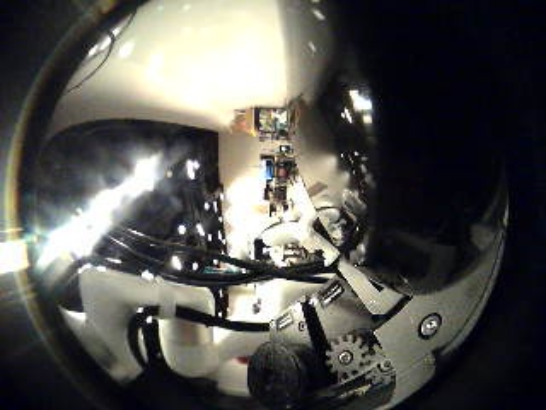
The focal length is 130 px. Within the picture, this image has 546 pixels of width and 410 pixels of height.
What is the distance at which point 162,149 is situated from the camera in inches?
105.15

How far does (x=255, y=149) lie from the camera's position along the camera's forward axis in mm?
5262

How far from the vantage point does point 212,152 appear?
514.3 centimetres

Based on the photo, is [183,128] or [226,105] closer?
[226,105]

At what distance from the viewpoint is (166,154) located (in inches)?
111.59

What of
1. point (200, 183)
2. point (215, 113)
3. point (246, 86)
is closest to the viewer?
point (246, 86)

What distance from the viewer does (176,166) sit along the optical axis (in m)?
3.304

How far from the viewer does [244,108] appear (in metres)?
2.203

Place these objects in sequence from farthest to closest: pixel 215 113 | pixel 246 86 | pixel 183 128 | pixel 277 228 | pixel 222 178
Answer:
pixel 222 178 → pixel 183 128 → pixel 215 113 → pixel 246 86 → pixel 277 228

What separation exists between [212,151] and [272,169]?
2.772 metres

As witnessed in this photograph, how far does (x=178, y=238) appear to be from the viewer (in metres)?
3.494

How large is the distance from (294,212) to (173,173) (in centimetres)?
405.5

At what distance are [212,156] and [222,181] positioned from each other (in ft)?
4.398

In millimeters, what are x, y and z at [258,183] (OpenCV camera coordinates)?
(-563, -838, 5745)

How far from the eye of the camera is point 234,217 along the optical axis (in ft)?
20.843

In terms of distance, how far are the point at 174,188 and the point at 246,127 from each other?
113.23 inches

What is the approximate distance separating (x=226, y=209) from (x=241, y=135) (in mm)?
3567

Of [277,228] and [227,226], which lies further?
[227,226]

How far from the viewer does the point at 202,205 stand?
478.0 cm

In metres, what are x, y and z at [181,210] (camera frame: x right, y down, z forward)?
(-2.897, 0.280, 3.682)

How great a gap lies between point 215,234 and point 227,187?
2403 millimetres

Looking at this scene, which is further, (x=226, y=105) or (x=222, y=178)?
(x=222, y=178)

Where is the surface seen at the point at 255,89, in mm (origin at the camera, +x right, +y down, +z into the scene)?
(-224, -1579, 1439)
